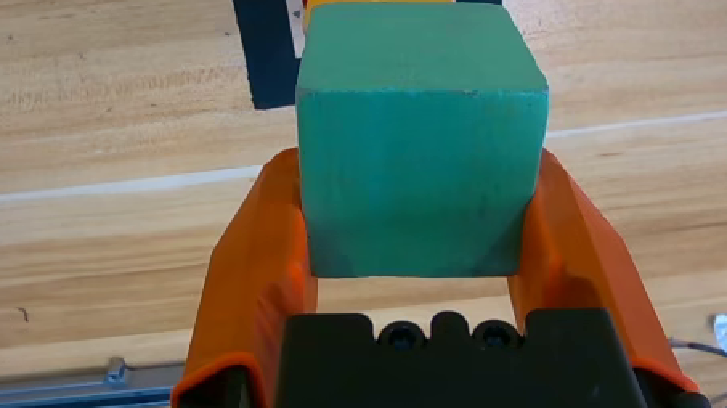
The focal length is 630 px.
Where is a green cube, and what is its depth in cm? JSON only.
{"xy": [422, 138], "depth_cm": 10.1}
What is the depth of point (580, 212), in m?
0.105
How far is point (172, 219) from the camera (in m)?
0.286
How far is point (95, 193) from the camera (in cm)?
27.8
